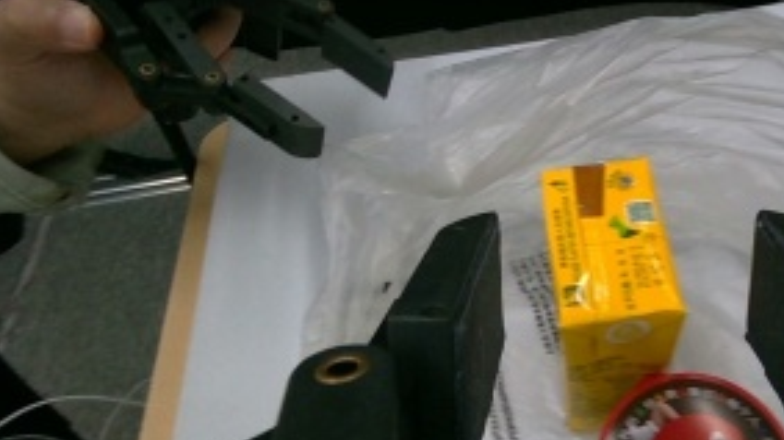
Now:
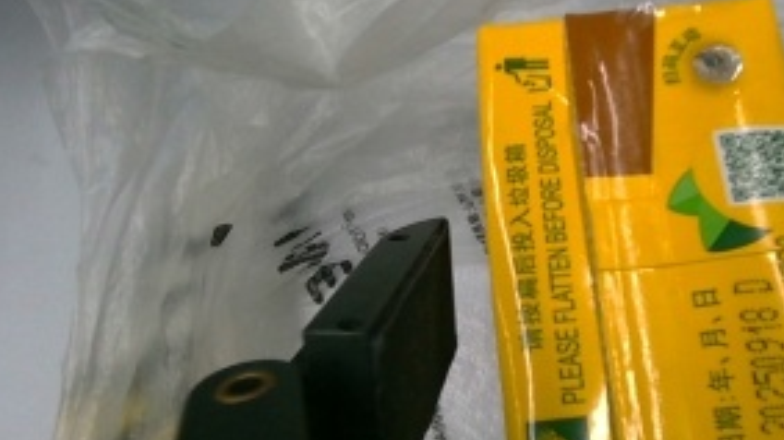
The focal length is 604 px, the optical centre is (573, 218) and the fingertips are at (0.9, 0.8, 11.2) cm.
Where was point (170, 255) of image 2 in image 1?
[366, 294]
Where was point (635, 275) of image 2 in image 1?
[597, 246]
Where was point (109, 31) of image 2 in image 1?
[352, 180]
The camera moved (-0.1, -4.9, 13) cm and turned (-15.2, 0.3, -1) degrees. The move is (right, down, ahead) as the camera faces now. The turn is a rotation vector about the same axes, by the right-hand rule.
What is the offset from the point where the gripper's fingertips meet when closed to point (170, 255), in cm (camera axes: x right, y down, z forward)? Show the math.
Match in image 1: (366, 294)
Lens distortion: small
Without the rotation = (366, 294) rotated by (15.2, -0.3, 1) degrees = (362, 129)
Shift in x = 362 − 170 = 192 px
Pixels from centre = 362 − 573 = -211 px
Depth = (focal length × move right − pixels from centre × move ahead) ÷ shift = (604 × (-0.1) − (-211) × 13) ÷ 192 = (-60.4 − (-2743)) ÷ 192 = 2682.6 ÷ 192 = 14.0 cm
Right of the camera ≈ -9.5 cm
Down from the camera ≈ 0.9 cm
Offset = (right, down, depth) − fingertips = (-9.5, 0.9, 14.0) − (0.9, 0.8, 11.2) = (-10.4, 0.1, 2.8) cm
Between the fingers? no
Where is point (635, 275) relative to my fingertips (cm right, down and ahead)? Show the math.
Match in image 1: (597, 246)
Lens distortion: small
Without the rotation = (597, 246) rotated by (15.2, -0.3, 1) degrees = (595, 84)
Shift in y = 84 − 275 = -191 px
Pixels from centre = 84 − 218 = -134 px
Depth = (focal length × move down − pixels from centre × move ahead) ÷ shift = (604 × (-4.9) − (-134) × 13) ÷ (-191) = (-2959.6 − (-1742)) ÷ (-191) = -1217.6 ÷ (-191) = 6.4 cm
Right of the camera = (x − centre x) × depth ÷ focal length = (635 − 573) × 6.4 ÷ 604 = 0.7 cm
Down from the camera = (y − centre y) × depth ÷ focal length = (275 − 218) × 6.4 ÷ 604 = 0.6 cm
Offset = (right, down, depth) − fingertips = (0.7, 0.6, 6.4) − (0.9, 0.8, 11.2) = (-0.2, -0.2, -4.8) cm
Between the fingers? maybe
